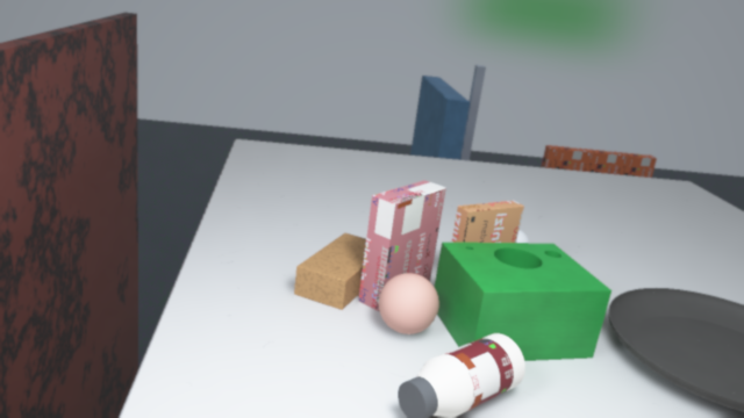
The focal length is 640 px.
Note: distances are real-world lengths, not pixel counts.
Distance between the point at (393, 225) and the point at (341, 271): 0.076 meters
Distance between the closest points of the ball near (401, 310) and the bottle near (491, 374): 0.054 meters
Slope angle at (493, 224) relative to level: 90 deg
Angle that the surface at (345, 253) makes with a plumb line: 90 deg
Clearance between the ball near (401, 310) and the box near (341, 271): 0.037 meters
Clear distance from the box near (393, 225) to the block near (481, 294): 0.026 meters
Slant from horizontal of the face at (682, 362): 0 deg
